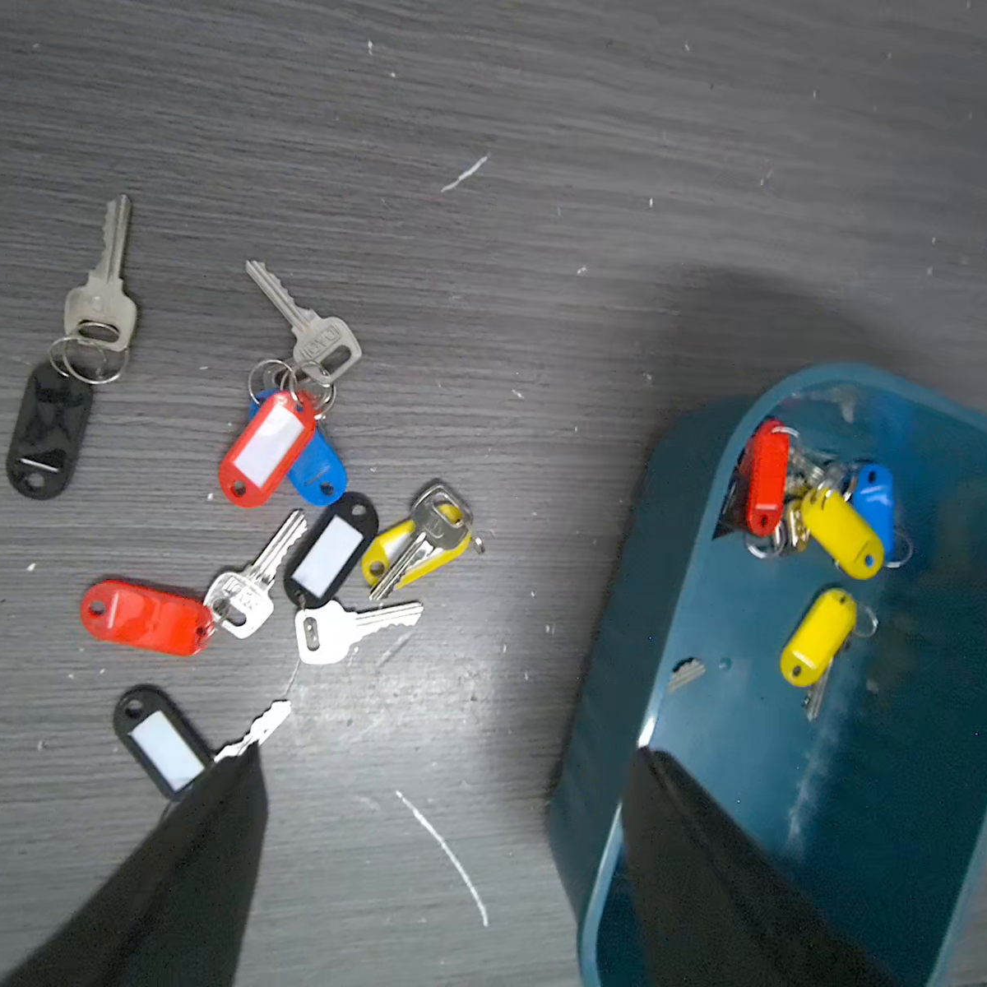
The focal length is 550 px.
Is the black tag located at [53, 413] closer to the image's right edge than to its left edge?
No
When adding a border on one side to centre the black tag located at [53, 413], which side gets the border, left or right?
Left
Suppose the image is rotated 180 degrees. Which of the red-tagged key located at [131, 614] or the black tag located at [53, 413] would end up nearer the top edge?
The red-tagged key
With pixel rows counted downward from the top edge, which has the smaller row number, the black tag located at [53, 413] or the red-tagged key located at [131, 614]?
The black tag
